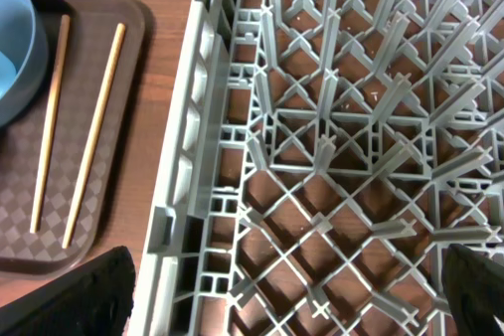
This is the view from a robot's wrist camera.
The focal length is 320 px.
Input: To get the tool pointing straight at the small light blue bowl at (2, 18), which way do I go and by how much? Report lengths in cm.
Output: 31.1 cm left, 6.2 cm up.
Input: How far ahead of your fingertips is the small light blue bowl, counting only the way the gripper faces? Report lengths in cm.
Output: 31.1 cm.
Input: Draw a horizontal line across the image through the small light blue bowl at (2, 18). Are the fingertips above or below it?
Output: Below.
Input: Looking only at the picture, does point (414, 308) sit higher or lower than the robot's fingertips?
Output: Lower.
